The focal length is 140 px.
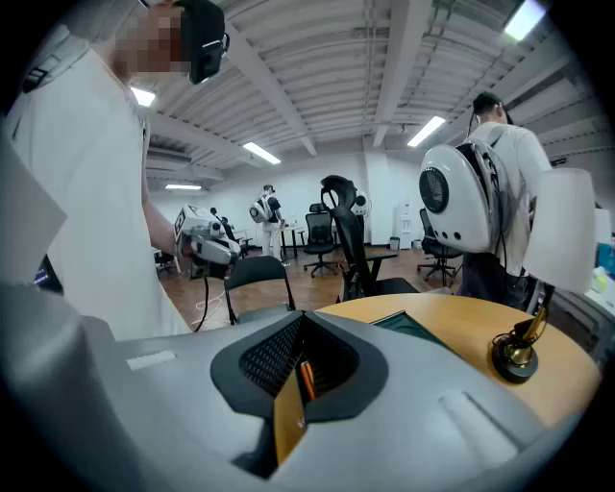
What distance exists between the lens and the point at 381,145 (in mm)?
3296

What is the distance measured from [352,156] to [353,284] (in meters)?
4.095

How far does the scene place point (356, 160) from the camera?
11.883ft

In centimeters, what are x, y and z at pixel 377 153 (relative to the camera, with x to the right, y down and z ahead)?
(191.0, -248.8, 337.2)

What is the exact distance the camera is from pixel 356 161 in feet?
11.907

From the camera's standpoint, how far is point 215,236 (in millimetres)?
281

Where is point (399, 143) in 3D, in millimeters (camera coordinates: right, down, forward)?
(2568, -2809, 3176)

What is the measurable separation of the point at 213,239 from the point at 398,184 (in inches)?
174.06

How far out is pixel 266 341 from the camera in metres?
0.067

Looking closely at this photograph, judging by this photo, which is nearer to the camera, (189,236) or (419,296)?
(189,236)

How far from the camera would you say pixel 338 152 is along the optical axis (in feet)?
12.080

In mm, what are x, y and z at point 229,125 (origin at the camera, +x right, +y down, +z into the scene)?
(-1639, -2484, 2310)

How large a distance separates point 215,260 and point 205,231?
84 mm

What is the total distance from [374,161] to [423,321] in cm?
423.6

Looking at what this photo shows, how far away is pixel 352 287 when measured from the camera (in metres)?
0.694

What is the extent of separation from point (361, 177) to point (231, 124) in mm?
3440

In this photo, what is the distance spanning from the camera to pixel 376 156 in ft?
11.136

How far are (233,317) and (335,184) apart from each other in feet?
3.438

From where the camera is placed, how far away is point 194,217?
9.76 inches
